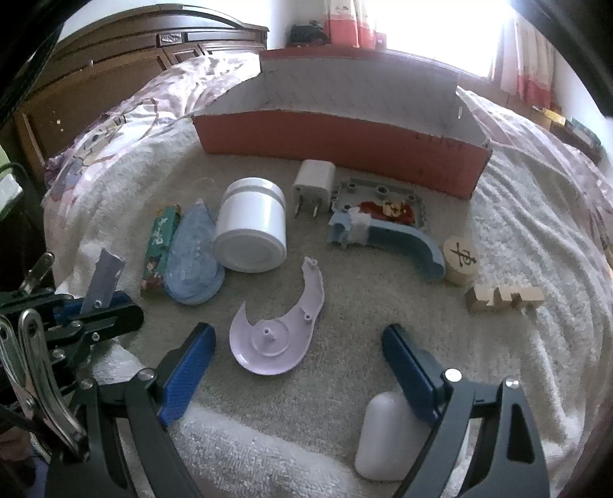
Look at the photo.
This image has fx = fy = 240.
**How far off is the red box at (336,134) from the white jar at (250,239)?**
11.5 centimeters

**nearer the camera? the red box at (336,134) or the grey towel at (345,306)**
the grey towel

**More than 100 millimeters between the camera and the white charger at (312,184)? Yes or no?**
yes

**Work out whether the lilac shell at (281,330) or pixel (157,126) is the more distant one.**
pixel (157,126)

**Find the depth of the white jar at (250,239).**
11.3 centimeters

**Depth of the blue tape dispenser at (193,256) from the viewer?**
13.6 centimeters

